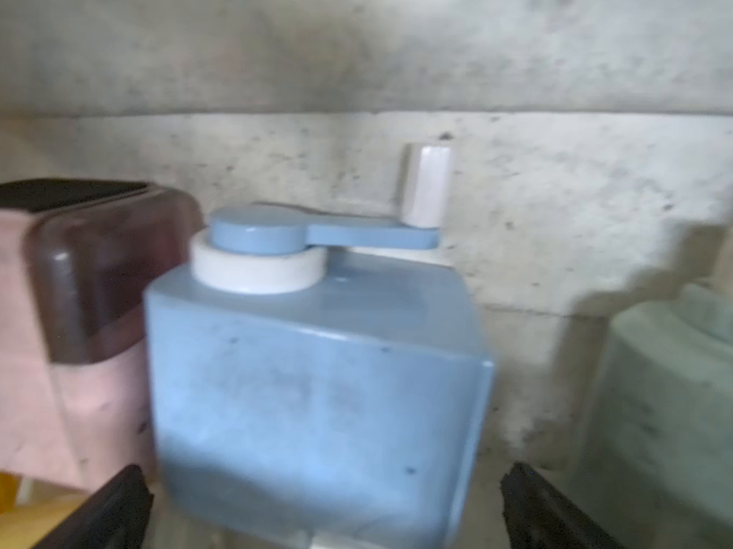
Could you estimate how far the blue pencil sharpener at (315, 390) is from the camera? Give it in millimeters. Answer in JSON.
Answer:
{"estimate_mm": 79}
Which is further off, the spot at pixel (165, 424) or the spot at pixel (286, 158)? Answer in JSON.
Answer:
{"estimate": "spot at pixel (286, 158)"}
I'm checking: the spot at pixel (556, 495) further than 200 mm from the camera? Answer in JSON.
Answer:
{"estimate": false}
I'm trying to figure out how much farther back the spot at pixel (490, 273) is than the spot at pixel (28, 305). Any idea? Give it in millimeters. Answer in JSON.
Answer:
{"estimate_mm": 47}
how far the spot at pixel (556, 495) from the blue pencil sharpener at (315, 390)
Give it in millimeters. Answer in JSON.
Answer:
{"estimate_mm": 56}
